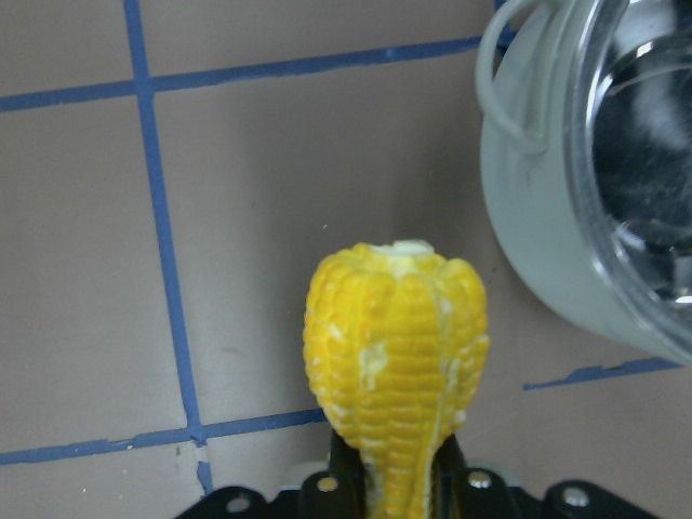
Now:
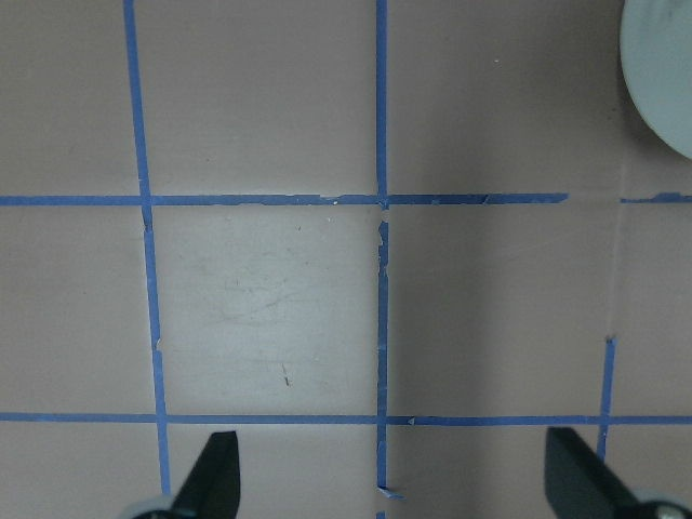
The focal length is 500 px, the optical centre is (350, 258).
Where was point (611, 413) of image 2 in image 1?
out of view
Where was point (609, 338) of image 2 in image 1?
out of view
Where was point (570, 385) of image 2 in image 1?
out of view
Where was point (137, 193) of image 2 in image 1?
out of view
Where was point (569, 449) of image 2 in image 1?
on the gripper
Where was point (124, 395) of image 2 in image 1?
out of view
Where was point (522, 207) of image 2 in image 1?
hidden
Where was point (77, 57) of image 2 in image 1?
out of view
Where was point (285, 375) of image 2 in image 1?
out of view
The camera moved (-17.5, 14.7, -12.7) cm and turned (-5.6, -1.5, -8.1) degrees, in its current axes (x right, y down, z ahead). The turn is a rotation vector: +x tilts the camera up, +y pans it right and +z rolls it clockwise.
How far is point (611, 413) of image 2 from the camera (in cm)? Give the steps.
Same point in image 1: out of view, so can't triangulate
Depth ≈ 54.6 cm
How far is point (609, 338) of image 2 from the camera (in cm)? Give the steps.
Same point in image 1: out of view, so can't triangulate
Depth ≈ 53.0 cm
